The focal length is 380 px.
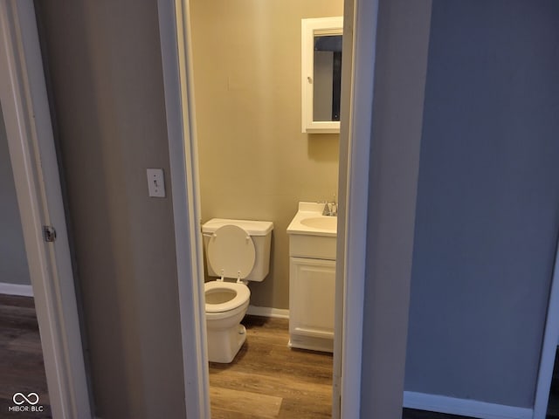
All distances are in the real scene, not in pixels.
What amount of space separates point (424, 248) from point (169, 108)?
118cm

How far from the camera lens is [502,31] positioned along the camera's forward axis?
1.41 meters

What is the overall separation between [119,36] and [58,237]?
2.45ft

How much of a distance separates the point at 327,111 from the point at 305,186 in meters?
0.49

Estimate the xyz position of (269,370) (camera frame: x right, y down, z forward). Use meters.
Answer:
(-0.06, 0.90, 2.14)

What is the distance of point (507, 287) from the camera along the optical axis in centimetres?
160

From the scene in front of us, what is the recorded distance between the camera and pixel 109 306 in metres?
1.50

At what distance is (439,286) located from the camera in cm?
167

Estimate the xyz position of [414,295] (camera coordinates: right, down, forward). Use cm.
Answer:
(60, 38, 171)

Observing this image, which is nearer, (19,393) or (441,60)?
(441,60)

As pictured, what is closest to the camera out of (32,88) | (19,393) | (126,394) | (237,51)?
(32,88)

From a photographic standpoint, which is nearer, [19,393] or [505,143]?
[505,143]

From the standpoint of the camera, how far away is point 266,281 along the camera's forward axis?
2672 mm

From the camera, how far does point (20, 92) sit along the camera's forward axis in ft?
4.16

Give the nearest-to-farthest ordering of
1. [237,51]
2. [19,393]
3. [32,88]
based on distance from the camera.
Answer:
[32,88] < [19,393] < [237,51]

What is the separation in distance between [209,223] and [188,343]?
120cm

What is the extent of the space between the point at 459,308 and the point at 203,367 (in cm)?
112

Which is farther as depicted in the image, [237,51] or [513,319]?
[237,51]

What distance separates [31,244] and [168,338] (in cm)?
61

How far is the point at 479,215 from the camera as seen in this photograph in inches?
61.5

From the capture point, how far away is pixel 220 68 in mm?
2459

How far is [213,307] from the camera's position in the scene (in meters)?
2.04

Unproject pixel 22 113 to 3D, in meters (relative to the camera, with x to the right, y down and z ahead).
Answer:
(-0.86, -0.32, 1.28)
